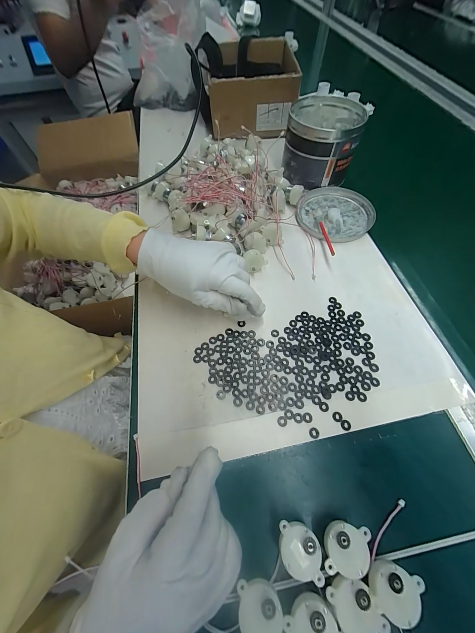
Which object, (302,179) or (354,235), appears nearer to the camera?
(354,235)

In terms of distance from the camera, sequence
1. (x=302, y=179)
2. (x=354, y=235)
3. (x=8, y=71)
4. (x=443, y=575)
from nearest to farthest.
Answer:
(x=443, y=575) < (x=354, y=235) < (x=302, y=179) < (x=8, y=71)

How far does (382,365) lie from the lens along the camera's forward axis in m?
0.27

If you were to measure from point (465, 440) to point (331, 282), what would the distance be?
229 millimetres

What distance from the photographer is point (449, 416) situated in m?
0.25

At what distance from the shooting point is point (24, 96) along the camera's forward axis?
3.349ft

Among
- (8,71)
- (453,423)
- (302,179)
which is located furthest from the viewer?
(8,71)

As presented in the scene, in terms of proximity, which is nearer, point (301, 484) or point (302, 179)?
point (301, 484)

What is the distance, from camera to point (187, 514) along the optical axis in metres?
0.16

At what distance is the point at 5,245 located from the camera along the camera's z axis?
26.6 cm

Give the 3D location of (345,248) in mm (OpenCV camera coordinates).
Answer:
(175, -110, 364)

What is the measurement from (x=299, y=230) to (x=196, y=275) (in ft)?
0.72

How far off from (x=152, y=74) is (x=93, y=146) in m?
0.23

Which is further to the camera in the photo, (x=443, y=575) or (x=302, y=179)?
(x=302, y=179)

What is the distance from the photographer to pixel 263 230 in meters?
0.35

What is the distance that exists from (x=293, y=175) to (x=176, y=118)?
1.308ft

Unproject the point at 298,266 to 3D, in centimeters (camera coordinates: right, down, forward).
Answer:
(9.5, -7.9, 35.0)

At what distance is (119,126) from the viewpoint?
59.7 centimetres

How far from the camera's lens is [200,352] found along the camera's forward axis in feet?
0.94

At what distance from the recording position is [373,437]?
0.24 meters

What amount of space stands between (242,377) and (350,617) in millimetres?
197

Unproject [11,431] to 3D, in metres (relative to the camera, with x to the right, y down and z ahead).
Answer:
(-0.165, 0.084, 0.165)

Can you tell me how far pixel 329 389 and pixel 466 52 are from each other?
5.859ft
